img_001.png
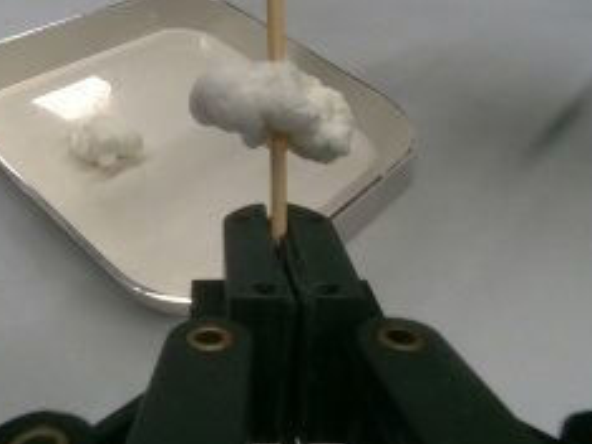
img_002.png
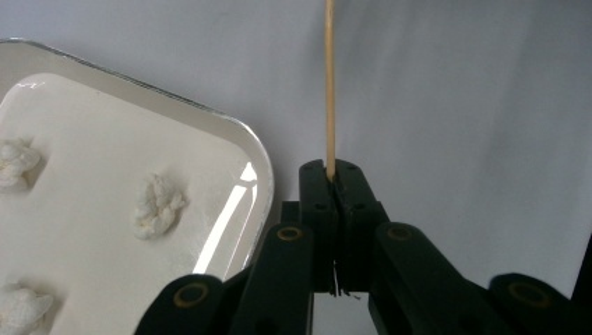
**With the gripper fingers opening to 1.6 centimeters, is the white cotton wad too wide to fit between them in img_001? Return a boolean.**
true

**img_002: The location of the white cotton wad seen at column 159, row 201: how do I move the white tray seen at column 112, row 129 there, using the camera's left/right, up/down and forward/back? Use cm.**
2.9 centimeters to the right / 3.2 centimeters down / 1.4 centimeters back

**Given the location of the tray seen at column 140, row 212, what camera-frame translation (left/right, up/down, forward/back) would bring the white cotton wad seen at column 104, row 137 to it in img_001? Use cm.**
1.3 centimeters to the right / 2.8 centimeters down / 0.2 centimeters back

